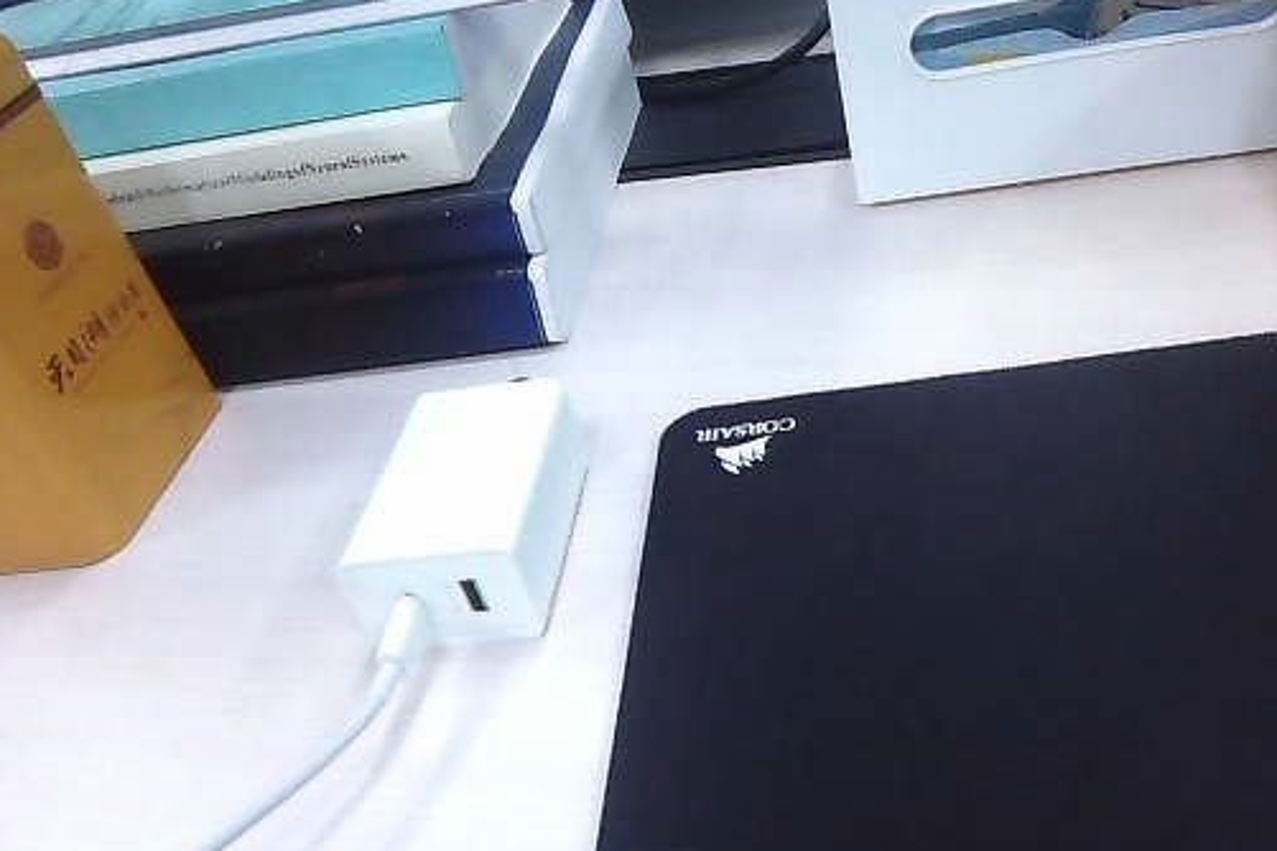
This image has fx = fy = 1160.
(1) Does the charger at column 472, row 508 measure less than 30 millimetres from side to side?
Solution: No
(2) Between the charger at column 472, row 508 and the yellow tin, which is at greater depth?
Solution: Of the charger at column 472, row 508 and the yellow tin, the more distant from the viewpoint is the yellow tin.
